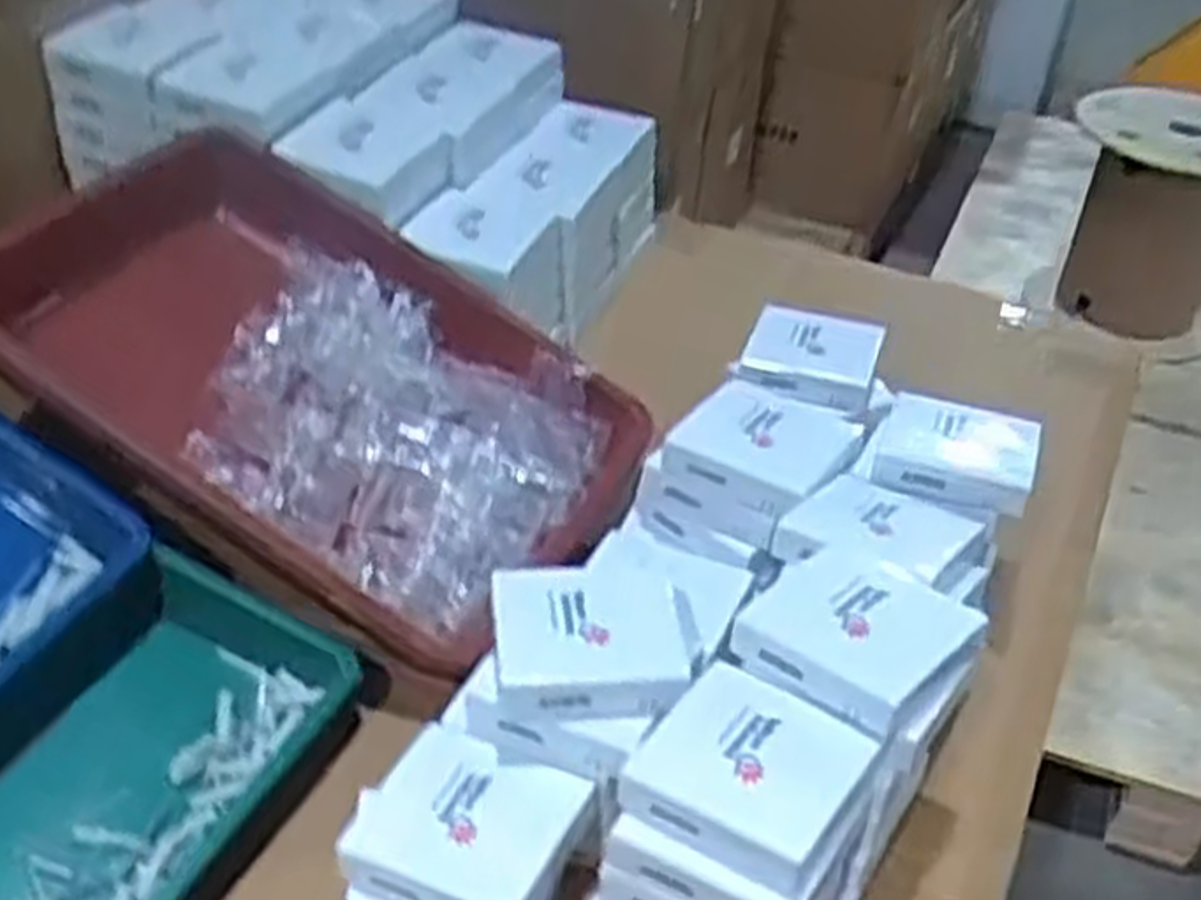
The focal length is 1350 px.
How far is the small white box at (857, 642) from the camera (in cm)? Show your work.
Edges: (762, 590), (938, 681)
Physical size ≈ 8.9 cm
Apparent size = √((938 - 762)² + (681 - 590)²) = 198 px
Depth = focal length × physical size / apparent size = 1350 × 8.9 / 198 = 60.7 cm
